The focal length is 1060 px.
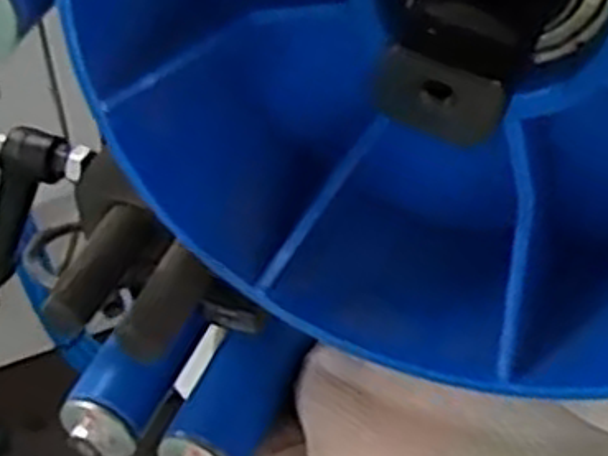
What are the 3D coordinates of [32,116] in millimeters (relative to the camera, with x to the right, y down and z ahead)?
(-165, -68, 632)

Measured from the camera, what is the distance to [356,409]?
0.800 ft

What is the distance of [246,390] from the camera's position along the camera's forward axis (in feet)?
0.874

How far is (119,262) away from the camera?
245mm

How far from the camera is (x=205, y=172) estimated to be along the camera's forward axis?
204 mm

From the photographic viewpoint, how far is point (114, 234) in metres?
0.249

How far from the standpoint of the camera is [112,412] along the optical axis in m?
0.264

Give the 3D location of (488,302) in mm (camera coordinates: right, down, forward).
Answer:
(35, 15, 213)

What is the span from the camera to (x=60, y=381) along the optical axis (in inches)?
39.86

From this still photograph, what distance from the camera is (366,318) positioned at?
20.9 centimetres

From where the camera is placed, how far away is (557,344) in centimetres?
20.0
